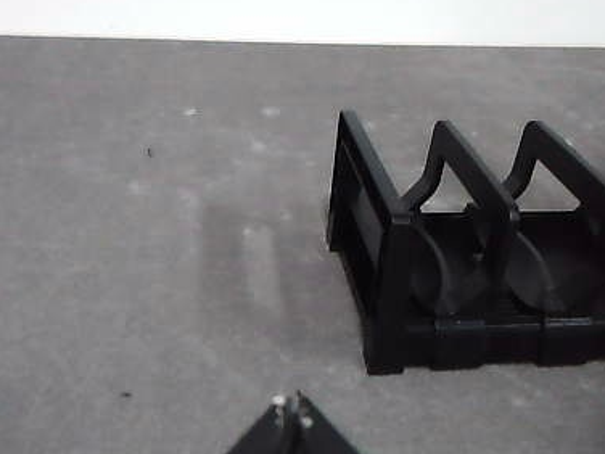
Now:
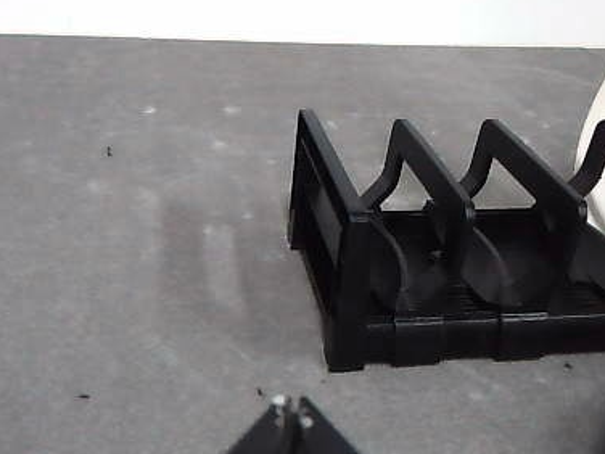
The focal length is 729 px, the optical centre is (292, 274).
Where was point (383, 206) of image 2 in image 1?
[424, 208]
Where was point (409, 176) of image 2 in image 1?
[450, 177]
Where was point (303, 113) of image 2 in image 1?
[344, 114]
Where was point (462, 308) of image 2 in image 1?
[504, 312]
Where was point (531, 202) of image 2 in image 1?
[575, 204]
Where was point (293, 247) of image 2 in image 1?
[332, 248]
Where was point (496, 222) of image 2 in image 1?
[539, 225]
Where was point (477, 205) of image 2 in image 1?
[520, 207]
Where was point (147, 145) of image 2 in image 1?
[187, 146]
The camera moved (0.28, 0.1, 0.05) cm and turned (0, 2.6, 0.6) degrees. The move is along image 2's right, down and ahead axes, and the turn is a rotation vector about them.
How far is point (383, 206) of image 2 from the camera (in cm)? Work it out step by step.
Same point in image 1: (424, 208)
Lens distortion: small
Corrected for the turn = (424, 208) rotated by (0, -2.6, -0.6) degrees = (389, 207)
Shift in x = 389 - 383 = 6 px, too small to triangulate
Estimated depth: about 46.5 cm
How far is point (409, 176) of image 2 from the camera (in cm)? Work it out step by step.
Same point in image 1: (450, 177)
Lens distortion: small
Corrected for the turn = (450, 177) rotated by (0, -2.6, -0.6) degrees = (415, 176)
Shift in x = 415 - 409 = 6 px, too small to triangulate
Estimated depth: about 50.6 cm
